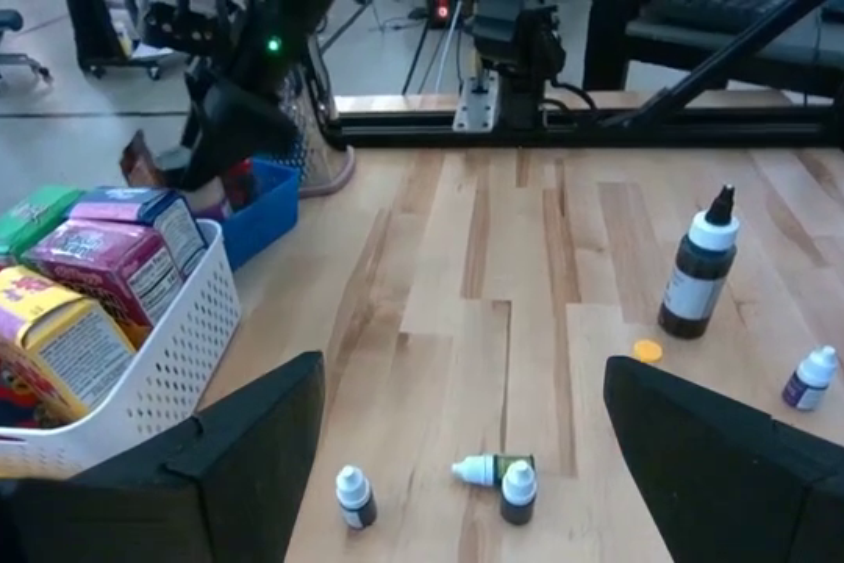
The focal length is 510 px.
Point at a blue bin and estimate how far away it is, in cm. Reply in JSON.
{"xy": [257, 225], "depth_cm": 48.6}
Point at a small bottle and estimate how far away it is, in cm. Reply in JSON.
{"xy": [705, 255], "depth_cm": 33.2}
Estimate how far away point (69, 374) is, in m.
0.257
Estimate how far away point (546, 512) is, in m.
0.290
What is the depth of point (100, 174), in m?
2.563
